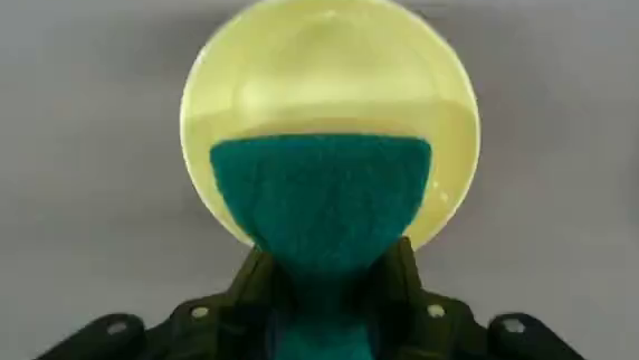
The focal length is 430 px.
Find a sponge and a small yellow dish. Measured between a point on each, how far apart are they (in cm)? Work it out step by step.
Sponge: pixel (320, 197), depth ≈ 11.7 cm
Small yellow dish: pixel (331, 63), depth ≈ 20.3 cm
Offset across the image ≈ 4.8 cm
Depth offset = 20.3 − 11.7 = 8.6 cm
Straight-line distance = √(offset across the image² + depth offset²) = √(4.8² + 8.6²) = 9.8 cm
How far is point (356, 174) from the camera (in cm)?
11.7
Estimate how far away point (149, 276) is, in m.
0.25
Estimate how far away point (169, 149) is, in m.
0.22
